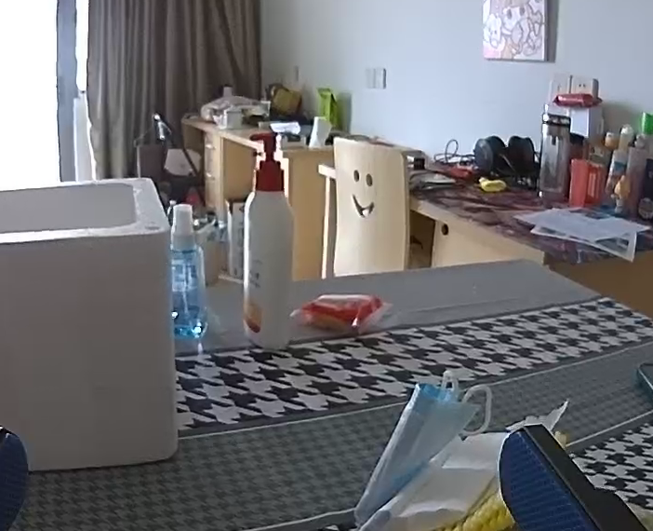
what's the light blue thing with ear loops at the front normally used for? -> Covering the nose and mouth
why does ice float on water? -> Water expands as it freezes, so ice is less dense than the liquid.
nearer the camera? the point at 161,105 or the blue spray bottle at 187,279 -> The blue spray bottle at 187,279.
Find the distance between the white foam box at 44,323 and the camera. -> 29.1 centimeters.
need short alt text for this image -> A robot gripper's view over a patterned table toward cluttered desks in a room.
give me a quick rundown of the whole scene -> A table with a patterned black, white and grey covering fills the foreground, holding a white box, bottles, a red packet and a face mask. Behind it are cluttered wooden desks and a pale chair with a smiley face cut into its back. A curtain hangs by a bright window on the left, and two dark blue gripper tips show at the bottom.
